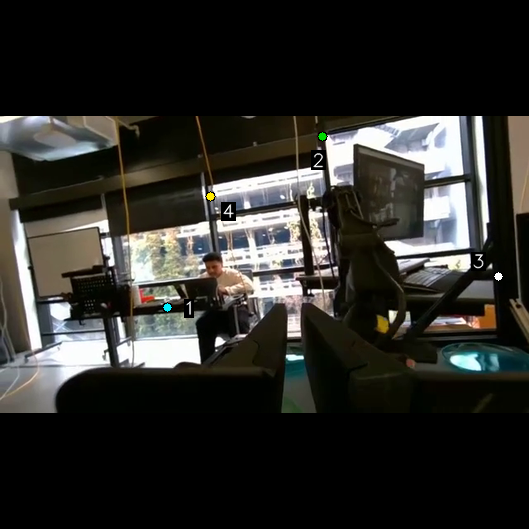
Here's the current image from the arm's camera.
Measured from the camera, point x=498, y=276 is 0.62m away.
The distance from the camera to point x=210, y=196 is 3.36m.
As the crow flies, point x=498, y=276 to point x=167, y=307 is 2.04m.
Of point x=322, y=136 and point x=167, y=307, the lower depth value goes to point x=167, y=307.
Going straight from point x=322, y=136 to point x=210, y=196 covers 1.52m.
